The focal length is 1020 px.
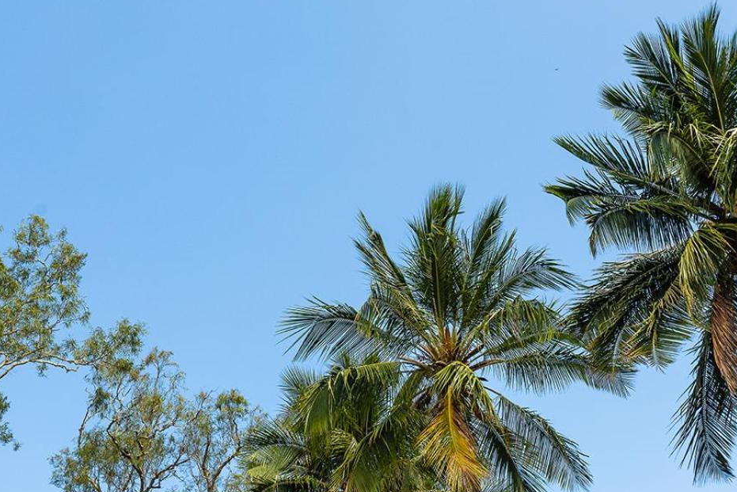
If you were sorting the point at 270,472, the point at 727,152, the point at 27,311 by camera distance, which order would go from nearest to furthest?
the point at 727,152
the point at 270,472
the point at 27,311

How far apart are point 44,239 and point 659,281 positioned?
1417 cm

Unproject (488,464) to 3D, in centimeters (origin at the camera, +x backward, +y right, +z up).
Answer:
(-1560, 181, -332)

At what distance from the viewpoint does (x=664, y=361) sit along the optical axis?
47.4ft

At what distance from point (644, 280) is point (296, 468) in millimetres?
7513

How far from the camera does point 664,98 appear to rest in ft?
50.5

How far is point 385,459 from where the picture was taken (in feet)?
48.7

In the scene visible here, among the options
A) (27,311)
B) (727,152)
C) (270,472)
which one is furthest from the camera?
(27,311)

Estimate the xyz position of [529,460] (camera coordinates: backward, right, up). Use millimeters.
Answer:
(-15858, 2477, -3307)

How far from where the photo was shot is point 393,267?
16.4 m

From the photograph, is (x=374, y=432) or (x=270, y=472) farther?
(x=270, y=472)

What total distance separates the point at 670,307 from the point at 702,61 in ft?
11.8

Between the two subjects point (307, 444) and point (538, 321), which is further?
point (307, 444)

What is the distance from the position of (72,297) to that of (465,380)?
1214 cm

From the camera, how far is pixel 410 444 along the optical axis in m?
15.2

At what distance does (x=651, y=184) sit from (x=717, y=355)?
270 centimetres

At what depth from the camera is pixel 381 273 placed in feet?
53.6

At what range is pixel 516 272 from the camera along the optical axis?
639 inches

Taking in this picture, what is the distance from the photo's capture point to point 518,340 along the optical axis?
49.5 ft

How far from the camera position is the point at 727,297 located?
46.4ft

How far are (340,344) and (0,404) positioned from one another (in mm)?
10525

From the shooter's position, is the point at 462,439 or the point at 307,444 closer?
the point at 462,439

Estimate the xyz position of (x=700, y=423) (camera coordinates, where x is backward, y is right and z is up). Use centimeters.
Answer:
(-1463, 464, -249)
